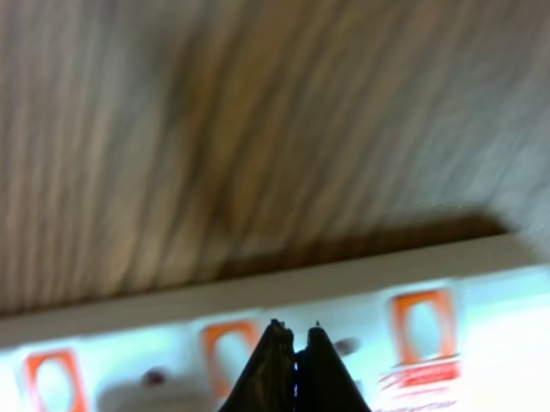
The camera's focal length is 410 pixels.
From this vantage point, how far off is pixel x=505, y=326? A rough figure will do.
Approx. 11 cm.
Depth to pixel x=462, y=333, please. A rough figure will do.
Approx. 12 cm.
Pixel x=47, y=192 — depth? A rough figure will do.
Approx. 13 cm.
